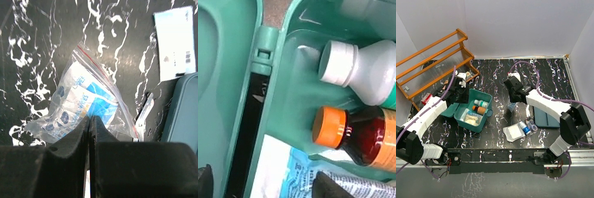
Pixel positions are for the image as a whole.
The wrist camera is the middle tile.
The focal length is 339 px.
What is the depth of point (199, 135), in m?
0.17
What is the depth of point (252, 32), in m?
0.14
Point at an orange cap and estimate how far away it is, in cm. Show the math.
Pixel: (329, 127)
Endpoints: (325, 146), (332, 107)
Size in pixels = sqrt((332 - 325)^2 + (146 - 107)^2) = 40 px
Real size: about 2.7 cm
Distance from the camera = focal length * real size / size in pixels = 339 * 2.7 / 40 = 22.9 cm
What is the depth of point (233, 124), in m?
0.16
